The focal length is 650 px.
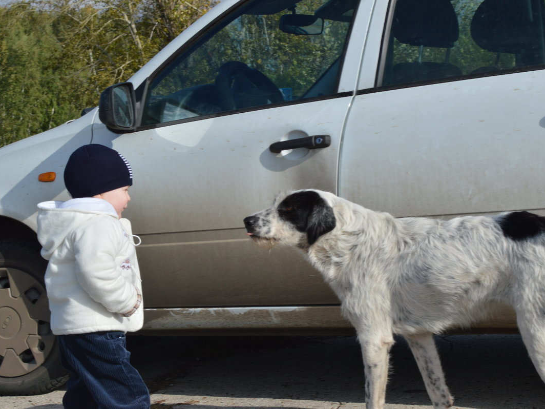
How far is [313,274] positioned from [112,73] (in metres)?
10.5

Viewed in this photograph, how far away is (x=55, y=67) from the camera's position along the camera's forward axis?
1533 cm

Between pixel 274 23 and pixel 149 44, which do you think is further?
pixel 149 44

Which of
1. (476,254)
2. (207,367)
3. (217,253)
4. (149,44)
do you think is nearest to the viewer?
(476,254)

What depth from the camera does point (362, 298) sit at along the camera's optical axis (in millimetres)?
2942

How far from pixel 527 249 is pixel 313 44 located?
1.61 m

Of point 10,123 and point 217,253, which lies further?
point 10,123

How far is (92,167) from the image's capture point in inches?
105

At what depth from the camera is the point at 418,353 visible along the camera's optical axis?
10.2 ft

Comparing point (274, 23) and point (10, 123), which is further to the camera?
point (10, 123)

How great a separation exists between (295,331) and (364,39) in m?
1.57

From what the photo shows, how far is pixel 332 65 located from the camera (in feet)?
11.3

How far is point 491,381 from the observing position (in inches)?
153

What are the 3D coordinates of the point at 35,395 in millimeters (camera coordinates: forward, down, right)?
(3966, 1165, -1449)

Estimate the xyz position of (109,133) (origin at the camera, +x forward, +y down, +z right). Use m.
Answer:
(3.81, -0.42, -0.95)

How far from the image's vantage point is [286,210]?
3101 mm

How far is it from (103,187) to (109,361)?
706 mm

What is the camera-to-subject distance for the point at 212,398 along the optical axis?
385 cm

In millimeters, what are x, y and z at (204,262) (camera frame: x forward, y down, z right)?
(3534, 315, -368)

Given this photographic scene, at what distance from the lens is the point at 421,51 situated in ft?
10.9

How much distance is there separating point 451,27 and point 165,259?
1.95 metres

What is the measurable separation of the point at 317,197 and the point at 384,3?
1137 mm

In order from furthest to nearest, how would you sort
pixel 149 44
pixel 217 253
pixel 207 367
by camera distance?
pixel 149 44, pixel 207 367, pixel 217 253
